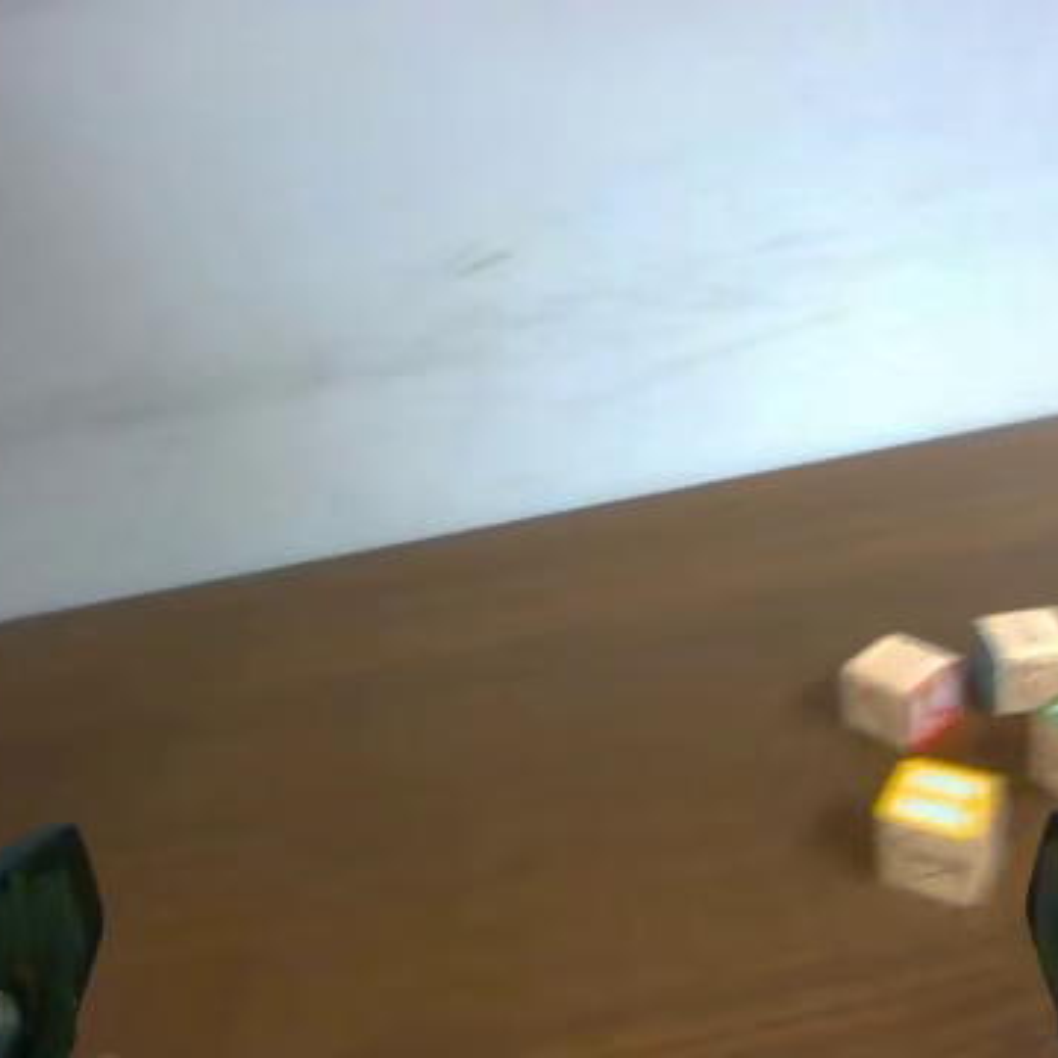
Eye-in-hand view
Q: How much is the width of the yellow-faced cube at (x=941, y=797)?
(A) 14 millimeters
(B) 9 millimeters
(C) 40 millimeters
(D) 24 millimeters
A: (C)
